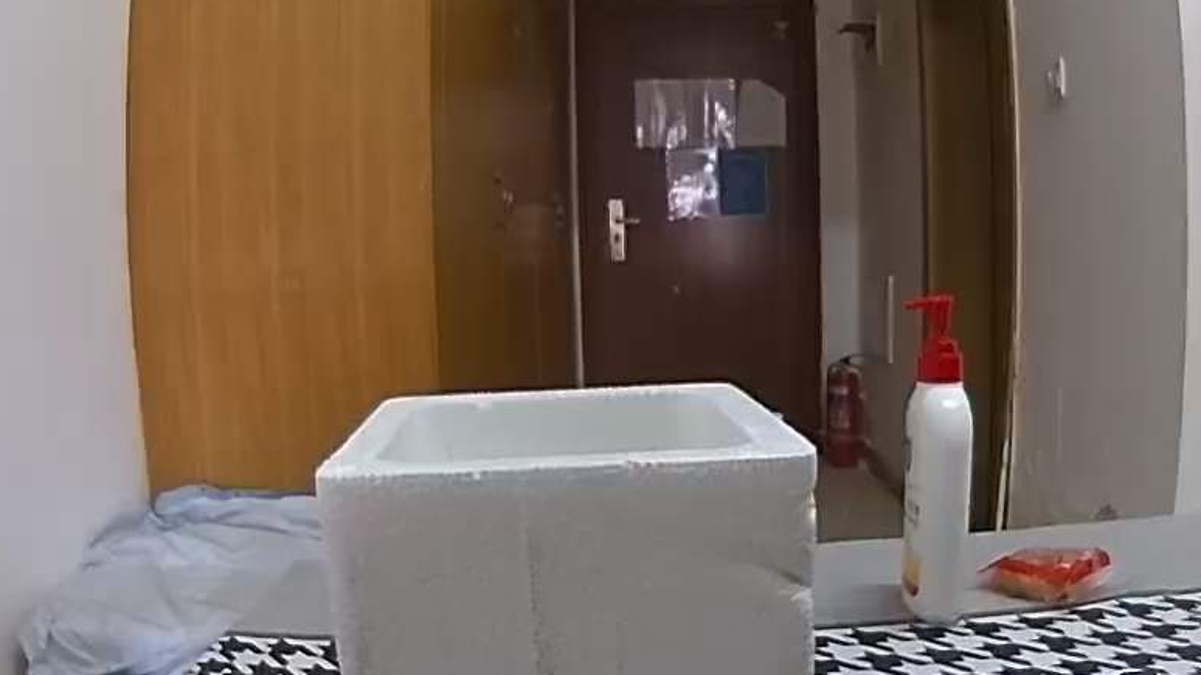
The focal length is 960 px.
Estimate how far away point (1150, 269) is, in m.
1.585
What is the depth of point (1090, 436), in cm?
188.1
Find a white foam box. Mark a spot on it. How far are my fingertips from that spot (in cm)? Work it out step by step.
Where the fingertips would meet: at (683, 648), depth ~ 13.1 cm
White foam box: at (570, 584), depth ~ 32.7 cm
Ahead = object depth - fingertip depth = 32.7 - 13.1 = 19.6 cm
Right of the fingertips ~ -4.0 cm
Down from the fingertips ~ 3.0 cm
Total distance = sqrt(ahead**2 + right**2 + down**2) = sqrt(19.6**2 + (-4.0)**2 + 3.0**2) = 20.2 cm
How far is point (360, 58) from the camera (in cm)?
146.1
